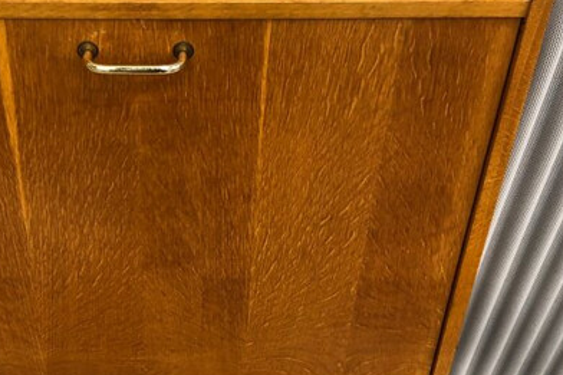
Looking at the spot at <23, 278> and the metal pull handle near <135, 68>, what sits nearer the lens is the metal pull handle near <135, 68>.
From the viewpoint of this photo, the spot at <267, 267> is 1.69 m away.
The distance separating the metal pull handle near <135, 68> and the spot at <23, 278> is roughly 0.37 m.
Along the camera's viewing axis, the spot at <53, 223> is 1.63 m out.
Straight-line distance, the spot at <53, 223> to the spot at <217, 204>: 0.19 m.
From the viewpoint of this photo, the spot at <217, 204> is 1.61 m away.
